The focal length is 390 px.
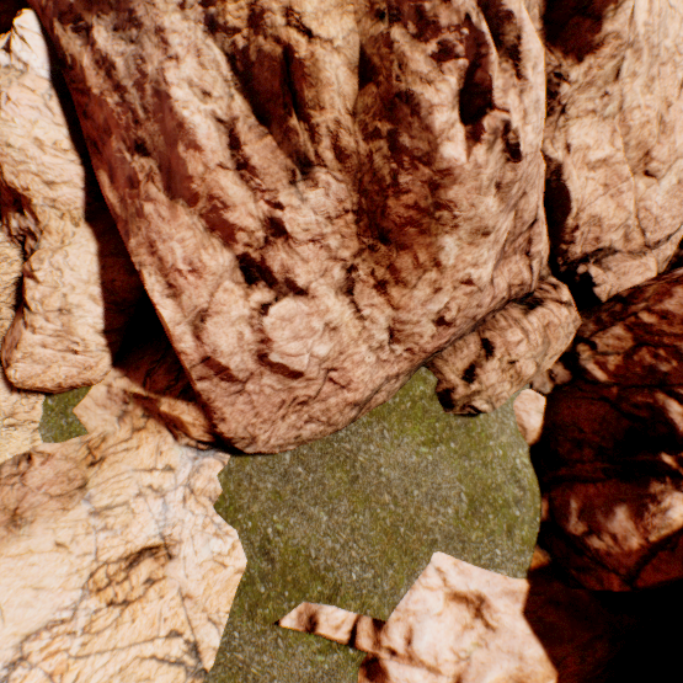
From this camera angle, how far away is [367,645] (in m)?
6.09

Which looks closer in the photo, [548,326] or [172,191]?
[172,191]

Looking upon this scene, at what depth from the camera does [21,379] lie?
20.8 ft

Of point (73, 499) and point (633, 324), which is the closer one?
point (73, 499)

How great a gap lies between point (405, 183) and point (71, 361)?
5.76 m

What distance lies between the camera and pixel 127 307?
6.55 metres

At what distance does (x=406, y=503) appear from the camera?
6.32 m

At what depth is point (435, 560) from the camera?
6.20 metres

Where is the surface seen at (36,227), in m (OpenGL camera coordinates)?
(-4.67, 1.77, -6.24)

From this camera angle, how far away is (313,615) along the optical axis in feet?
20.4

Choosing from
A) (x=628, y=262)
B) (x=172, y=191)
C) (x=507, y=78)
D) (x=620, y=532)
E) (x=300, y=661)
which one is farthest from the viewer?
(x=628, y=262)

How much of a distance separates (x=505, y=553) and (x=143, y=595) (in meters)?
5.50

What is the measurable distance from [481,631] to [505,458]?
261 centimetres

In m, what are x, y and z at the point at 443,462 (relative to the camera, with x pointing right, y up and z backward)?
(1.69, -1.96, -6.41)

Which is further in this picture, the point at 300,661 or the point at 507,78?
the point at 300,661

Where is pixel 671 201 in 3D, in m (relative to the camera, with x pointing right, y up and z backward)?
(6.25, 2.66, -7.10)

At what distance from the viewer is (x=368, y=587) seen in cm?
625

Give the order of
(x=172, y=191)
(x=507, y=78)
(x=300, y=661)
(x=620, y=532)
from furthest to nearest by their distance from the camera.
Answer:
(x=300, y=661) > (x=620, y=532) > (x=172, y=191) > (x=507, y=78)

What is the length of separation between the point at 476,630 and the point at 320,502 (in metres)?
3.06

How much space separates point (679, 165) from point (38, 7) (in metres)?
10.6

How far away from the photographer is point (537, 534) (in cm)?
648

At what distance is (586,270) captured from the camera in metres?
7.00

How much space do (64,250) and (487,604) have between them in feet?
27.8
